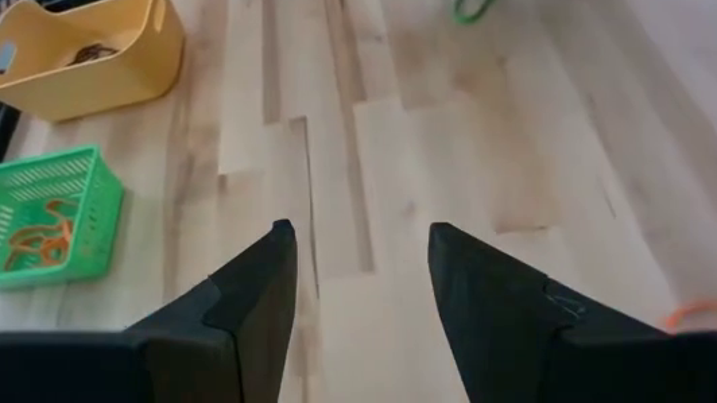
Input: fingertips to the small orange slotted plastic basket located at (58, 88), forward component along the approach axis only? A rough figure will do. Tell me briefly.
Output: Around 0.33 m to go.
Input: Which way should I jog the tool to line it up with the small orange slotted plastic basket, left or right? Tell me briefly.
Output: Left.
